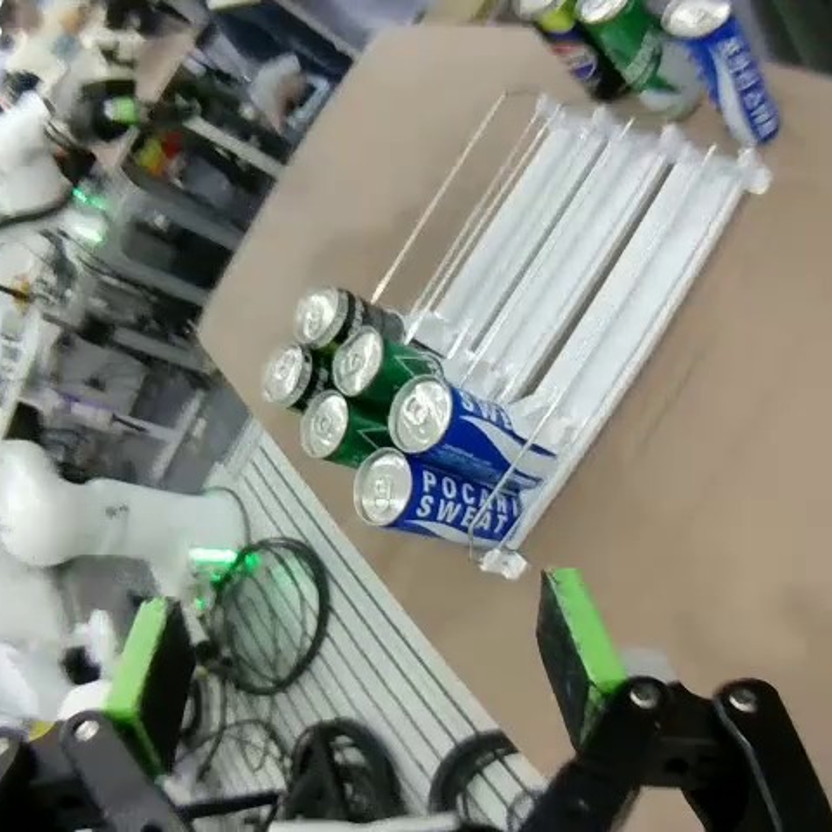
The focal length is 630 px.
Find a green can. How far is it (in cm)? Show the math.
Position in the image: (342, 434)
Edges: (329, 460), (360, 408)
Apparent size = √((360 - 329)² + (460 - 408)²) = 61 px
True size ≈ 4.4 cm
Depth = focal length · true size / apparent size = 630 · 4.4 / 61 = 45.4 cm
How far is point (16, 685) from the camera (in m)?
0.90
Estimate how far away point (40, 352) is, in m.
2.85
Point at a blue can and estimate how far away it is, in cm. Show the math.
Position in the image: (456, 432)
Edges: (456, 472), (488, 403)
Apparent size = √((488 - 456)² + (472 - 403)²) = 76 px
True size ≈ 5.0 cm
Depth = focal length · true size / apparent size = 630 · 5.0 / 76 = 41.4 cm
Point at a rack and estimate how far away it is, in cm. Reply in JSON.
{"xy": [560, 281], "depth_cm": 51.0}
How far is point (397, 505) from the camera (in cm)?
39.3
